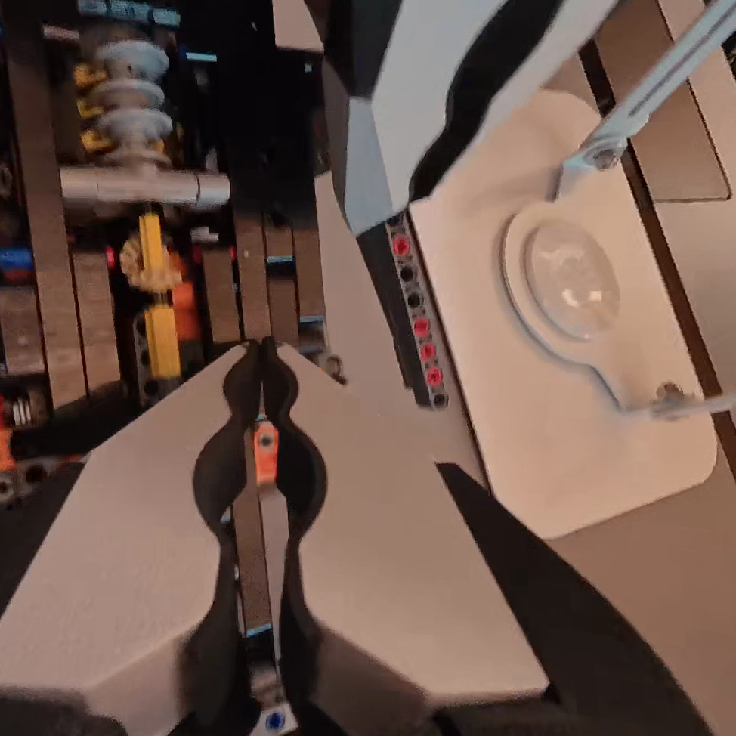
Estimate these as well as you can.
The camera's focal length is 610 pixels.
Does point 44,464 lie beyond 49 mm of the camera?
yes

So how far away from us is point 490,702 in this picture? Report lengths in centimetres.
approx. 6.4 cm

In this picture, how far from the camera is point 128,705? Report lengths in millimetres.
approx. 60 mm

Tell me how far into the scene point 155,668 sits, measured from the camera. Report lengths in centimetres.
approx. 6.1 cm

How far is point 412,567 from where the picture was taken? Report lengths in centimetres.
approx. 7.8 cm

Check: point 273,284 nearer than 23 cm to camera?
yes

